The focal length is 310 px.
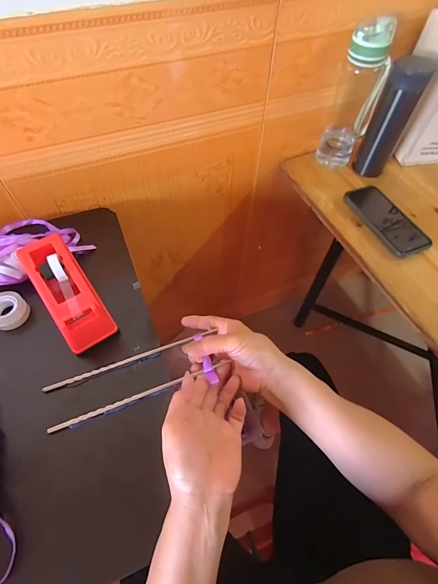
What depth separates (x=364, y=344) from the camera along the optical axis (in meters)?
1.246

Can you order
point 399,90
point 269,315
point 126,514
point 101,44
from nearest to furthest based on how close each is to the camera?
point 126,514 → point 101,44 → point 399,90 → point 269,315

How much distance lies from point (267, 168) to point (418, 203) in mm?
305

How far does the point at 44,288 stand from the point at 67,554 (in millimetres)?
282

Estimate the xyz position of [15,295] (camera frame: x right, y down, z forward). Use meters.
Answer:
(-0.277, 0.005, 0.420)

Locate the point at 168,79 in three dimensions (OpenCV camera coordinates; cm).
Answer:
(-7.4, -31.2, 45.3)

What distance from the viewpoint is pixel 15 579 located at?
0.291 metres

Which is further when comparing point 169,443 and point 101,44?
point 101,44

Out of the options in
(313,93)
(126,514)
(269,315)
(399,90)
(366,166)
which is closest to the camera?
(126,514)

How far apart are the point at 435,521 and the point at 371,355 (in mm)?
1034

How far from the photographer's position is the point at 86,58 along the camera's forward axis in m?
0.396

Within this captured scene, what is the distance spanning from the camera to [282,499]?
57.2 centimetres

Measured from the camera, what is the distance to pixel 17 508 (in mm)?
320

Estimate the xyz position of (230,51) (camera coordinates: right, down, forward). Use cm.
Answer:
(1.7, -36.1, 46.4)

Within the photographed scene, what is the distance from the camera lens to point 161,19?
398 millimetres

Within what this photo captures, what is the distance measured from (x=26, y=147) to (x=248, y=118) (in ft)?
1.204

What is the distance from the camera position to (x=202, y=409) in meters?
0.359

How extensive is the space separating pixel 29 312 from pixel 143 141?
0.321 metres

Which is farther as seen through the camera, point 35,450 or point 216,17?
point 216,17

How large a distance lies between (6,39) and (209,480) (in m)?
0.523

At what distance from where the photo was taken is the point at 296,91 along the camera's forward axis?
1.844ft

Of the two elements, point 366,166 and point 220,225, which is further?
point 220,225

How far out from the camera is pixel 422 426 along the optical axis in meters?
1.166
